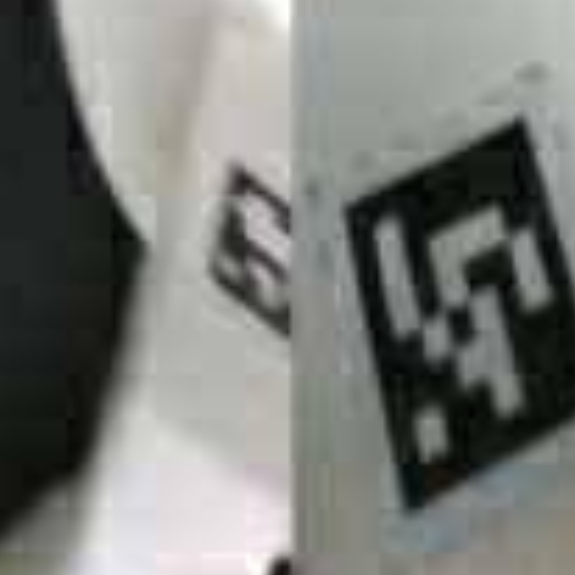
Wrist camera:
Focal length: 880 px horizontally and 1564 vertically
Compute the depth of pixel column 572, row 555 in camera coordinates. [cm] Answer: 7.4 cm
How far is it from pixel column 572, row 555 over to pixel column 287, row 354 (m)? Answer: 0.093 m
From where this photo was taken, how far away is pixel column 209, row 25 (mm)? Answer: 206 mm
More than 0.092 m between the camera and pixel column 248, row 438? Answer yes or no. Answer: yes
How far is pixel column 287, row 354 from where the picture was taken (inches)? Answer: 6.4 in
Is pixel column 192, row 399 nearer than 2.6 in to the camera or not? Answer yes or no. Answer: no
